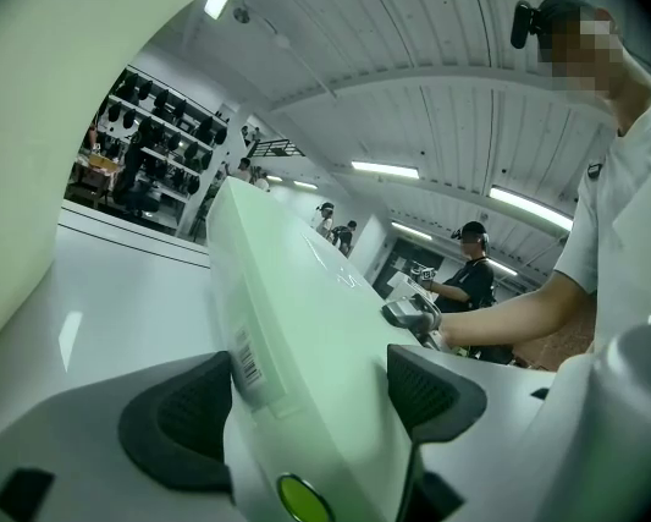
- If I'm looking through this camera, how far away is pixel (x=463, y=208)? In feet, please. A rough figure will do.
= 10
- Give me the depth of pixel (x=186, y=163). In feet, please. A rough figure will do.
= 7
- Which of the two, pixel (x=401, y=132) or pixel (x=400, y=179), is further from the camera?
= pixel (x=400, y=179)
